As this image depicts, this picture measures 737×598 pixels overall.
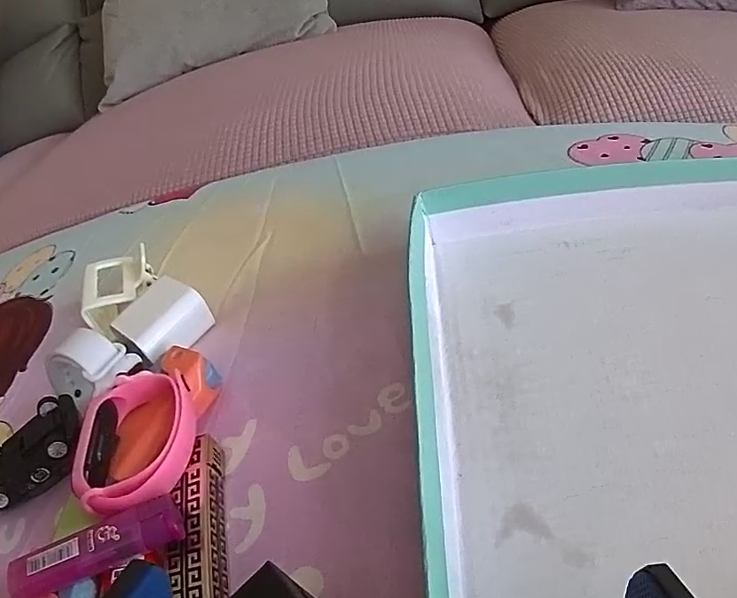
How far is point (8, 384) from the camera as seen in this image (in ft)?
0.972

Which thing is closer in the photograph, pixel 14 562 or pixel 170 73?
pixel 14 562

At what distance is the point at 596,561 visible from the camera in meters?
0.144

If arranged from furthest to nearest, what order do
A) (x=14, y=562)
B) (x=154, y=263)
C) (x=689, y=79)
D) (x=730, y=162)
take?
(x=689, y=79)
(x=154, y=263)
(x=730, y=162)
(x=14, y=562)

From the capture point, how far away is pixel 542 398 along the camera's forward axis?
19.5 centimetres

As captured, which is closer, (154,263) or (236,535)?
(236,535)

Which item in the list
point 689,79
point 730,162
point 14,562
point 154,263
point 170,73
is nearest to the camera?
point 14,562

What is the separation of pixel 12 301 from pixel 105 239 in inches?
3.67

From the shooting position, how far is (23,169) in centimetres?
84.7

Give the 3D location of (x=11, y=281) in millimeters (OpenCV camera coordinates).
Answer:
(-315, -31, 411)

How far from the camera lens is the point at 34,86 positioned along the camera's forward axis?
95.9cm

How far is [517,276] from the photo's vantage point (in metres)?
0.246

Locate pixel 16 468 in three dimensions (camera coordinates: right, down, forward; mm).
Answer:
(-174, 73, 217)

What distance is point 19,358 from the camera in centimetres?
31.3

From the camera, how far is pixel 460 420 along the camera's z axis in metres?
0.197

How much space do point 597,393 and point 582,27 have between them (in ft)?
1.959

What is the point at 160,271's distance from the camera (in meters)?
0.337

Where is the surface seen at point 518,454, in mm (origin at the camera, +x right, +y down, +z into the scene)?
(53, 54, 180)

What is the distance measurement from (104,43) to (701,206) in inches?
36.83

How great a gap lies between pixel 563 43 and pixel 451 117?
0.241 m

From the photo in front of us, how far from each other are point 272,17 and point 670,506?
83.1cm

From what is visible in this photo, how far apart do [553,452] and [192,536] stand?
134mm

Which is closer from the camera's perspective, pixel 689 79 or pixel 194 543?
pixel 194 543
